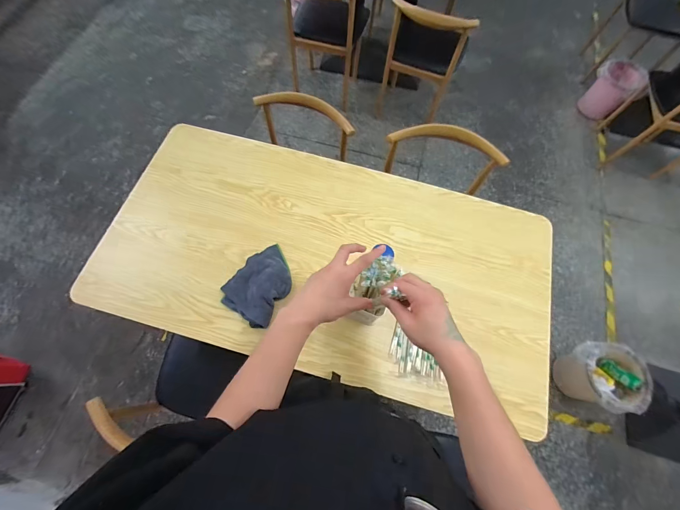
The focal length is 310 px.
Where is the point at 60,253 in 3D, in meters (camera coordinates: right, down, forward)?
(-1.339, -0.006, 1.460)

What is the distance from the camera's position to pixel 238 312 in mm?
738

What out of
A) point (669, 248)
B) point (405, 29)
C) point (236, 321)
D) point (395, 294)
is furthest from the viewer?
point (669, 248)

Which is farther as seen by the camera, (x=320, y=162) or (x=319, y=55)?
(x=319, y=55)

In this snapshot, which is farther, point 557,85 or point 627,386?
point 557,85

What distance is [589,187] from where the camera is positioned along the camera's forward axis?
1.644 metres

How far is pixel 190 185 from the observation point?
849mm

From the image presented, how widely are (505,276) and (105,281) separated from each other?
1.031 m

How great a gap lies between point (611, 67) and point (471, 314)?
5.988 feet

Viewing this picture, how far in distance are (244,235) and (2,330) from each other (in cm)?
135.3

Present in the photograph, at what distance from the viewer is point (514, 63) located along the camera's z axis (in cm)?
197.7

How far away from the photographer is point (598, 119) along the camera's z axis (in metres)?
1.734

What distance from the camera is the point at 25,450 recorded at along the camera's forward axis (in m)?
1.135

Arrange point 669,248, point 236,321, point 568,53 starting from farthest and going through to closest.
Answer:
point 568,53
point 669,248
point 236,321

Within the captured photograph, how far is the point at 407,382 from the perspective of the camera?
70.1 cm

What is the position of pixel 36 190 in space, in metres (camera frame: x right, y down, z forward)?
(-1.602, -0.343, 1.611)

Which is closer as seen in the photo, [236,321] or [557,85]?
[236,321]

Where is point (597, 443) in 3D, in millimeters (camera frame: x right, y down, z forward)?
(1066, 781, 1263)

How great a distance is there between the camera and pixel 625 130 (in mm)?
1874

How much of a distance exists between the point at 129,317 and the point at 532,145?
81.62 inches

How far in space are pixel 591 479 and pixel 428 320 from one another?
1.441m

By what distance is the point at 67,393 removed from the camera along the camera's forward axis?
4.104ft

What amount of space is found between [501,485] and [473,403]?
0.084 m
